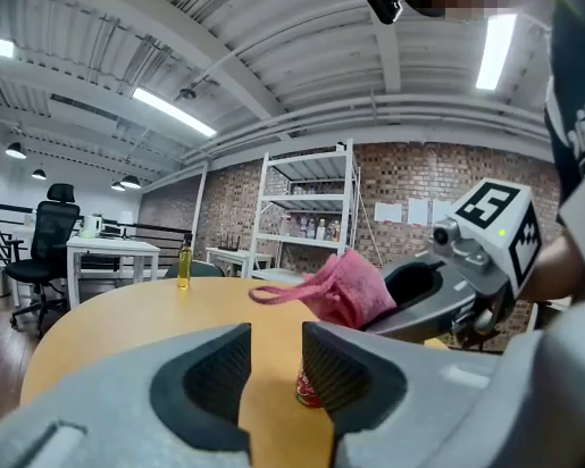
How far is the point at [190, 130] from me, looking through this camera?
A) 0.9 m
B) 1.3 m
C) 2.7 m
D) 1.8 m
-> C)
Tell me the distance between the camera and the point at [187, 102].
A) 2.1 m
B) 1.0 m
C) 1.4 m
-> A)
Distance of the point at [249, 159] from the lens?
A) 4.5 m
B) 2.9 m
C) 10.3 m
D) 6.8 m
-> B)
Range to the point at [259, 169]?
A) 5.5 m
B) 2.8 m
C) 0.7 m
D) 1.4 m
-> B)
